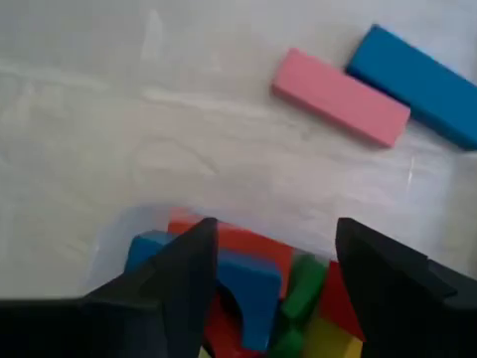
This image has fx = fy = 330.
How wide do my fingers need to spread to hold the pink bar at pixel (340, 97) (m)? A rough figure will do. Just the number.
0.03
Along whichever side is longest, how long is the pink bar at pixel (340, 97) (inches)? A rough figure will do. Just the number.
3
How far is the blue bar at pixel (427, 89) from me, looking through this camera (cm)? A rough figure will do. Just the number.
18
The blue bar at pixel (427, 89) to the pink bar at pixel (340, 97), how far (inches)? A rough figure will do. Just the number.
2
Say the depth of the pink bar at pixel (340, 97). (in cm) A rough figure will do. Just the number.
18
